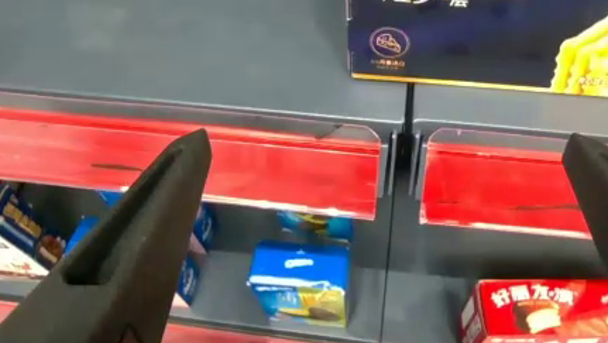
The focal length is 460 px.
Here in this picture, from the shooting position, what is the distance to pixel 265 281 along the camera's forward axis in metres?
0.446

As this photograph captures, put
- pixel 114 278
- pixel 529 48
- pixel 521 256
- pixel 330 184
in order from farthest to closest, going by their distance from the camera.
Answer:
1. pixel 521 256
2. pixel 330 184
3. pixel 529 48
4. pixel 114 278

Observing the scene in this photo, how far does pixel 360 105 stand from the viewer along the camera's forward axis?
0.203 meters

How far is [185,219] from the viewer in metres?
0.109

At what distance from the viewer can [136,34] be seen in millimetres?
246

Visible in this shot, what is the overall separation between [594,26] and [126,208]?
0.169 m

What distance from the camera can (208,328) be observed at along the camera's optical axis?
539 millimetres

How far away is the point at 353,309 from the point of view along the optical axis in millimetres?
521

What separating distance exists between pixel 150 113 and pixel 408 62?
0.120 m

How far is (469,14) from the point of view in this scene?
0.168 meters

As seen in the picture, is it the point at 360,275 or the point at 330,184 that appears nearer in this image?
the point at 330,184

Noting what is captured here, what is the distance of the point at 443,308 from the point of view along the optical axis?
0.506 meters

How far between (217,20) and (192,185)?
156 millimetres

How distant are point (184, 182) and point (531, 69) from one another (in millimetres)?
150

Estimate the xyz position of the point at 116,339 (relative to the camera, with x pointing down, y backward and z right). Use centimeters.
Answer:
(2.7, -7.8, -3.0)

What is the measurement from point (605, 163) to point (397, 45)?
10.6cm

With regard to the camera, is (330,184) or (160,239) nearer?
(160,239)

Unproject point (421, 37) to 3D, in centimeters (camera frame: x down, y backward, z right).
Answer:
(-5.5, -18.2, 4.8)

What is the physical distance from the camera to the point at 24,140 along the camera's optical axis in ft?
0.779

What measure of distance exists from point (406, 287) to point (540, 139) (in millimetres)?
372

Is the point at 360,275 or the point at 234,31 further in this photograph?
the point at 360,275

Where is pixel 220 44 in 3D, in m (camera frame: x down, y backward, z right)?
(-0.064, -0.235, -0.041)

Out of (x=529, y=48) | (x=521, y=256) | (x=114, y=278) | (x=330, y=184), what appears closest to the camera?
(x=114, y=278)
